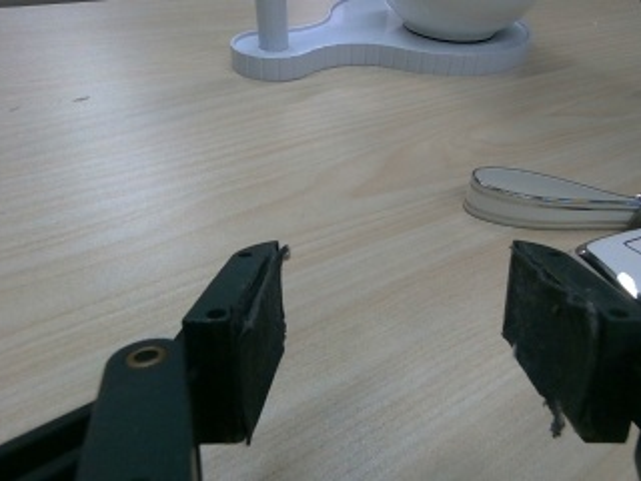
Pixel (15, 343) is at a depth of 14.2 cm.
The depth of pixel (243, 37) is 30.1 cm.
Seen from the camera, pixel (483, 83) lies at a depth of 29.3 cm.
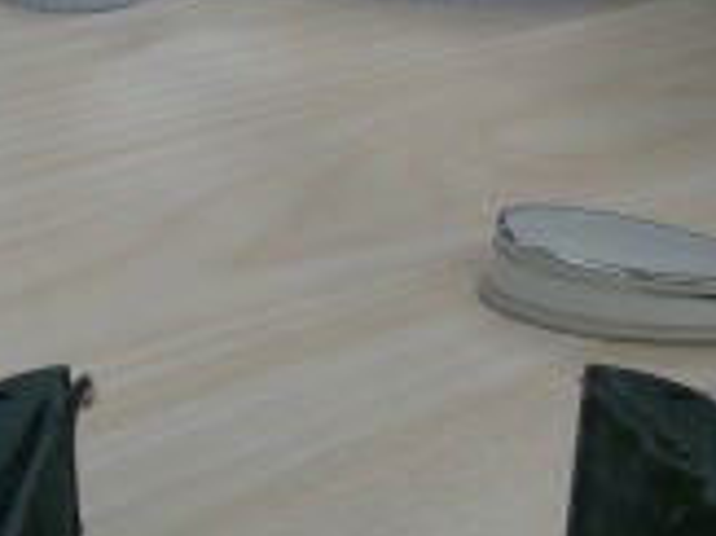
Pixel (116, 226) is at a depth of 20.3 cm.
The depth of pixel (76, 296) is 18.3 cm.
Seen from the camera, pixel (15, 138) lies at a depth of 22.5 cm.
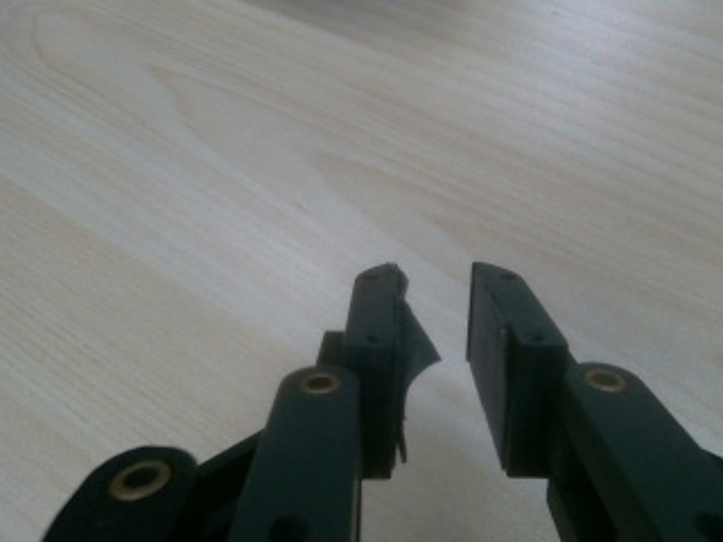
Pixel (299, 163) is at a depth of 17.8 cm.
The depth of pixel (89, 172) is 18.5 cm.
Seen from the camera, pixel (459, 482) lies at a depth of 13.0 cm.
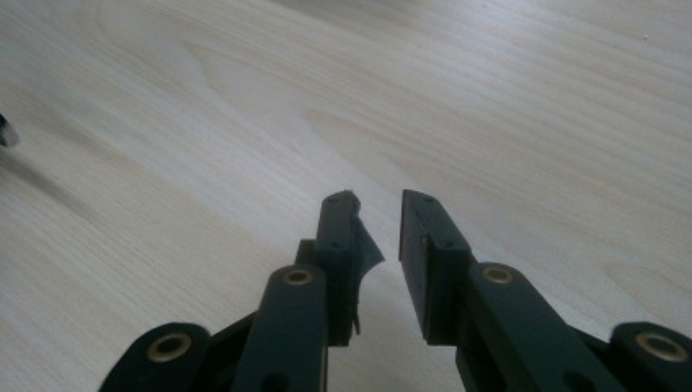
Pixel (106, 183) is at a depth of 16.1 cm.
The depth of pixel (275, 53) is 18.7 cm.
Seen from the camera, pixel (149, 131) lies at a depth of 17.2 cm.
